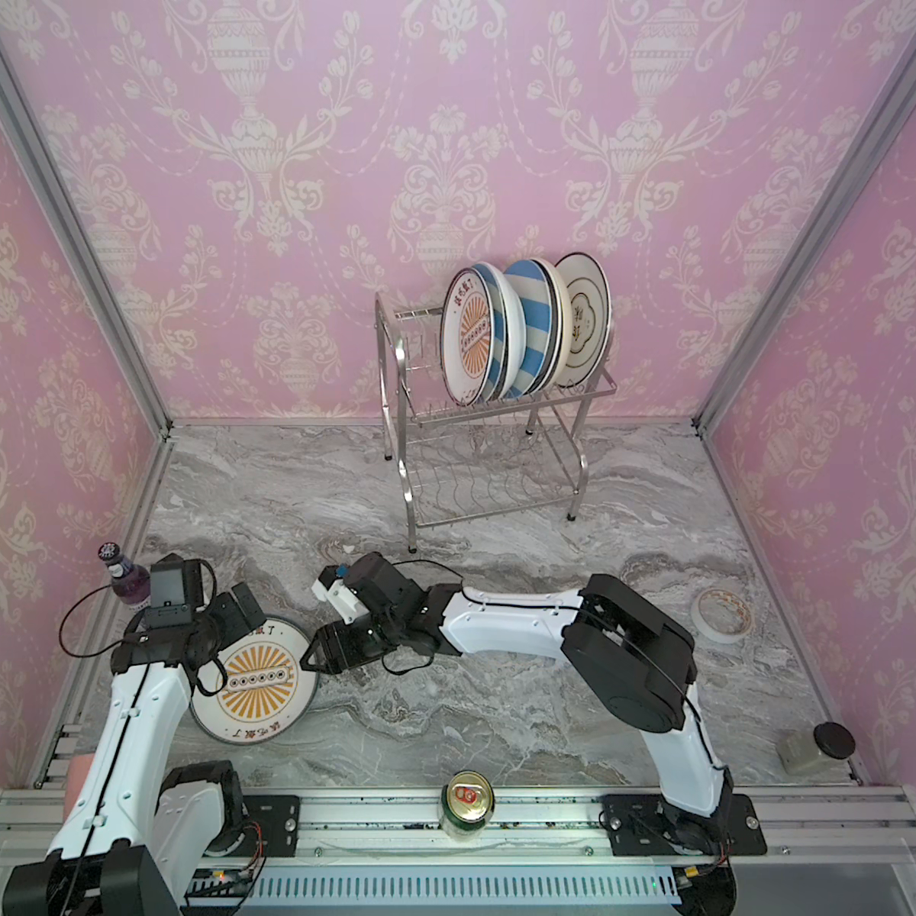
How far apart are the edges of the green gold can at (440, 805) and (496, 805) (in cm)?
6.7
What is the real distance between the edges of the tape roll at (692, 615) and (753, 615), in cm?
10.3
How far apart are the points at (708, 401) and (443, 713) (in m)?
0.870
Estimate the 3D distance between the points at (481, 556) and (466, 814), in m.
0.440
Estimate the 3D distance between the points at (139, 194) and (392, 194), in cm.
40.3
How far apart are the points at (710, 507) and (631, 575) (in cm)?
24.0
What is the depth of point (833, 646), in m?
0.908
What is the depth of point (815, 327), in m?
0.943
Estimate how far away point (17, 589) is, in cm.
82.5
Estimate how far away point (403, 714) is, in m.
0.853
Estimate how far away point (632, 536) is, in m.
1.054
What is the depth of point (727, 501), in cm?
115.8
